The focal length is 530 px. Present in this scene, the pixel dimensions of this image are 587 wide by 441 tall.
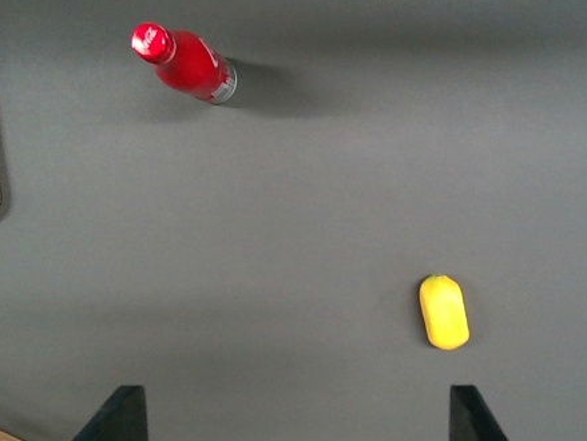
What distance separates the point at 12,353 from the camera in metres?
0.641

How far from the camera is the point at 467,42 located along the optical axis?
0.551 meters

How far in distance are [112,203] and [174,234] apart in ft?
0.245

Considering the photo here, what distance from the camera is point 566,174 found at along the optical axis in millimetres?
564

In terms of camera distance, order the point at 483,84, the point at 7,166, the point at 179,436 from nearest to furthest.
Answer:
1. the point at 483,84
2. the point at 7,166
3. the point at 179,436

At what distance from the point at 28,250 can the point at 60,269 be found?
0.040 metres

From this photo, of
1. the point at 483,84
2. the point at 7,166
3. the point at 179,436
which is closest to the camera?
the point at 483,84

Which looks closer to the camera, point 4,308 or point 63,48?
point 63,48

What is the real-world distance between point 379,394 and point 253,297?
0.611 feet

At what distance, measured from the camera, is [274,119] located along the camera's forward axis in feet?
1.890

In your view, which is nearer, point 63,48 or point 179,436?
point 63,48

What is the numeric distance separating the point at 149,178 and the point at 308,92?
0.198 meters

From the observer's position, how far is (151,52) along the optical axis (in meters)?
0.388

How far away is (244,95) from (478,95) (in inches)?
9.91

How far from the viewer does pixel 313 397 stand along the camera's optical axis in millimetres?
624

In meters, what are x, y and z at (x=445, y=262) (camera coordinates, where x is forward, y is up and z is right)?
(0.587, -0.047, 0.171)

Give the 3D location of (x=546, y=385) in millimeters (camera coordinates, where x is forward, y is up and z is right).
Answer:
(603, -192, 293)

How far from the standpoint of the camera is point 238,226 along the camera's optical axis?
1.958 feet

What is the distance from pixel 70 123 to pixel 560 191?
1.771 feet

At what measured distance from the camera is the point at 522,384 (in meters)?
0.604

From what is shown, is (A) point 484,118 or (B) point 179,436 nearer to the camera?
(A) point 484,118

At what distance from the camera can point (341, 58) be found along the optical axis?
562mm

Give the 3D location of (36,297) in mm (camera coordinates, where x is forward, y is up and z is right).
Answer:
(625, -87, -290)
